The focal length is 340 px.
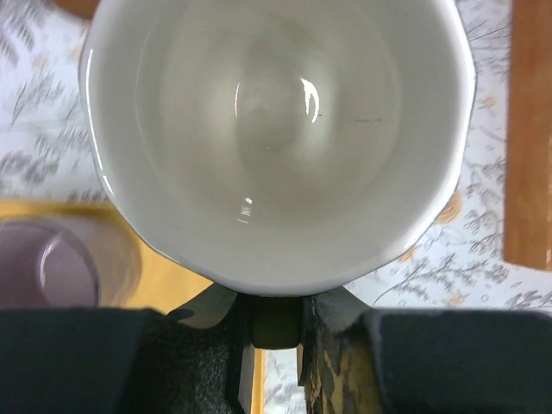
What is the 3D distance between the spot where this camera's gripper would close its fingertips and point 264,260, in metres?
0.070

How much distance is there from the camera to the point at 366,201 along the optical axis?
0.269 ft

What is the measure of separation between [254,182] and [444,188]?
49mm

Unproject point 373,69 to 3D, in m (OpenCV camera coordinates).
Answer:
(0.024, -0.036, 0.085)

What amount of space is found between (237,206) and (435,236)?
0.865 feet

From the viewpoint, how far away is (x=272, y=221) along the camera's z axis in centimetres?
8.7

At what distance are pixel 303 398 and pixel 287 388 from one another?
248mm

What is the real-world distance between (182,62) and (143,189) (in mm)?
33

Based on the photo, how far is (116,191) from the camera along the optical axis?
0.072 m

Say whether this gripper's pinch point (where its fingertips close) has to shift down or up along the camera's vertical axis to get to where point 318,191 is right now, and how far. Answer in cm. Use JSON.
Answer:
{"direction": "up", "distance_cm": 2.4}

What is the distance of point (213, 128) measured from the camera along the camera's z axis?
0.097m

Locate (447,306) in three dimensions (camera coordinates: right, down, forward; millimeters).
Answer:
(153, 87, 304)

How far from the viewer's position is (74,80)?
277 mm

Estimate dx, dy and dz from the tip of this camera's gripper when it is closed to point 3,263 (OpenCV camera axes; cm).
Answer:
(-18.4, 1.7, 7.4)

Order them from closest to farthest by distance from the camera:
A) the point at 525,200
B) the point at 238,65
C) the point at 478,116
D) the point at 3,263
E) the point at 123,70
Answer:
the point at 123,70 < the point at 238,65 < the point at 3,263 < the point at 525,200 < the point at 478,116

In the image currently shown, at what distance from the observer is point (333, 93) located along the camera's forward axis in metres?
0.100

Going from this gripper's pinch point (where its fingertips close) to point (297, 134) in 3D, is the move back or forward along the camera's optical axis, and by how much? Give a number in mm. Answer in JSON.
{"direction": "back", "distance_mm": 44}

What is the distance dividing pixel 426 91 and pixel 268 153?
0.047m

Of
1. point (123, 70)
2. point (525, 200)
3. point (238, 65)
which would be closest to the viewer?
point (123, 70)

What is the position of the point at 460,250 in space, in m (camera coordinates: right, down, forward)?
(0.165, 0.036, 0.305)

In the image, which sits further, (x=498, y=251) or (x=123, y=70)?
(x=498, y=251)

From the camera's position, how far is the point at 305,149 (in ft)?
0.340

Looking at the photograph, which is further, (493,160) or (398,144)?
(493,160)

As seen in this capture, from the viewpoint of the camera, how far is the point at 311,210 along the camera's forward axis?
0.289 ft

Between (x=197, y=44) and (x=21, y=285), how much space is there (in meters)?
0.249

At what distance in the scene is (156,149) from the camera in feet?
0.264

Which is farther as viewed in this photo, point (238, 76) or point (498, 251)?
point (498, 251)
